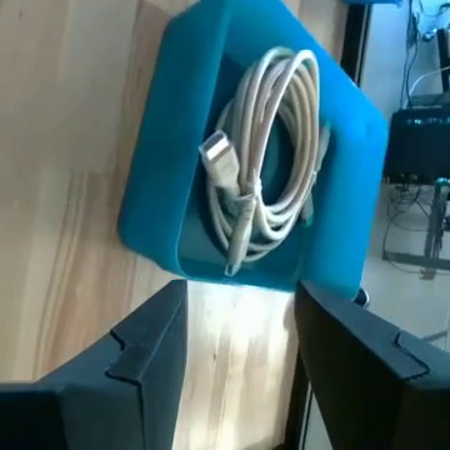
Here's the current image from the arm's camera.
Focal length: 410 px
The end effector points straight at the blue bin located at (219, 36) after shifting 4 millimetres to the left and 76 millimetres up.
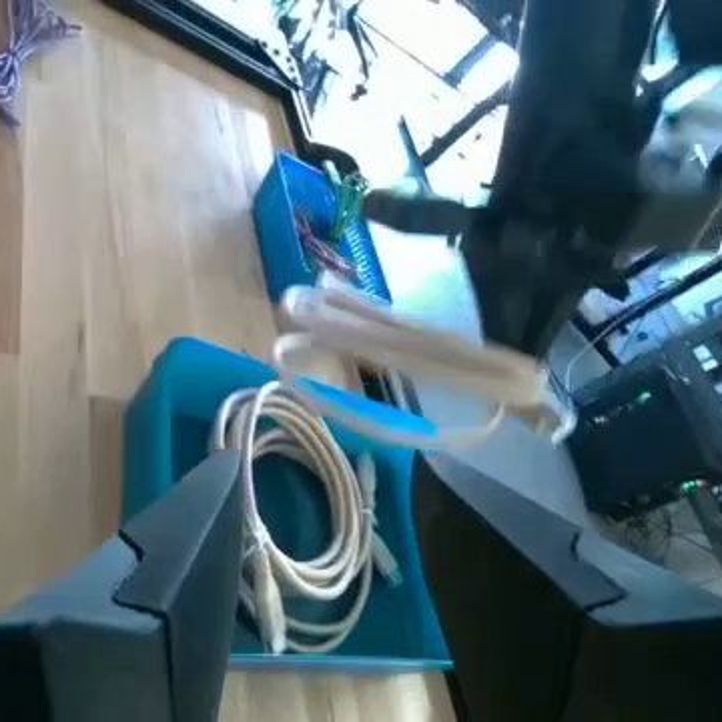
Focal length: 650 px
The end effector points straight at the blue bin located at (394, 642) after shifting 76 millimetres to the right and 300 millimetres down.
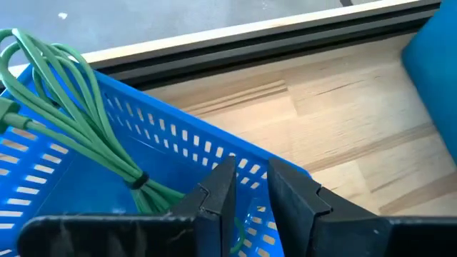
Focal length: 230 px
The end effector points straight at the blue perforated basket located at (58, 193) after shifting 127 millimetres to the left and 38 millimetres down.
